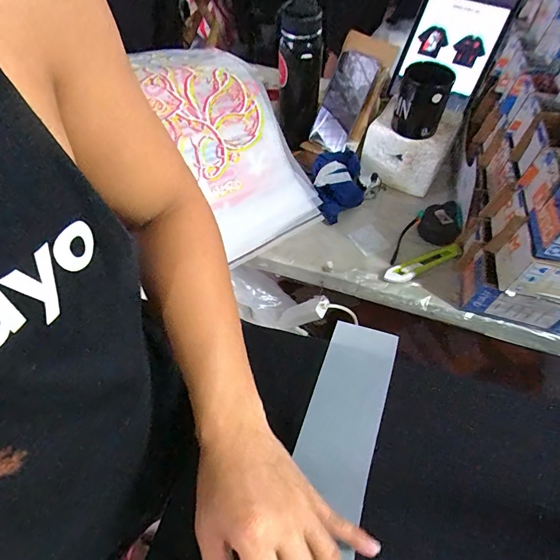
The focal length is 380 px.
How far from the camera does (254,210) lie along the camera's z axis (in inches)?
27.20

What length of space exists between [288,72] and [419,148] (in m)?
0.281

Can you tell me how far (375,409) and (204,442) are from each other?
19.8cm

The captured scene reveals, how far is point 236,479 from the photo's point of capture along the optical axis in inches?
10.84

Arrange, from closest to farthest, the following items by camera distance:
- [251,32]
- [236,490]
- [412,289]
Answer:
[236,490]
[412,289]
[251,32]

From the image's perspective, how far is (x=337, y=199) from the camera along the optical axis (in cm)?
72.4

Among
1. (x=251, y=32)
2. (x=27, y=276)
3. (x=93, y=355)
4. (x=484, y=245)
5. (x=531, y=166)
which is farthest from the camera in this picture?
(x=251, y=32)

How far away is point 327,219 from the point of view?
722 millimetres

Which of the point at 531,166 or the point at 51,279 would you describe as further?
the point at 531,166

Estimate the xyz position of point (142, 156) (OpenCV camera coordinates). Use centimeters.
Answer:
(-9.5, -8.5, 26.1)

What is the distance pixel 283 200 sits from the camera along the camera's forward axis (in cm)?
69.9

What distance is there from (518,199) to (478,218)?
0.090 m

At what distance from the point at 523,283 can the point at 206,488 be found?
45.5cm

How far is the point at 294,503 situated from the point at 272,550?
0.033 m

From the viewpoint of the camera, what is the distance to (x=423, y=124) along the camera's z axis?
663 mm

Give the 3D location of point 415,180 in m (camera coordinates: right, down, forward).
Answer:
(0.261, -0.191, 0.734)

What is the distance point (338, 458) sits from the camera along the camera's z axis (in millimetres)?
395

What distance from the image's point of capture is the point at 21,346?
0.175m

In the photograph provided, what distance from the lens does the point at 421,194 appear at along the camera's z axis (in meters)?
0.756

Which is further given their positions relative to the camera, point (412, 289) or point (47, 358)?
point (412, 289)

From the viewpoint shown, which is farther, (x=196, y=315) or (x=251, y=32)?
(x=251, y=32)

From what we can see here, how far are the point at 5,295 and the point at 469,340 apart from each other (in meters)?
0.643

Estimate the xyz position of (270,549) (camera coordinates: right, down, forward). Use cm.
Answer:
(-0.6, 17.7, 25.0)
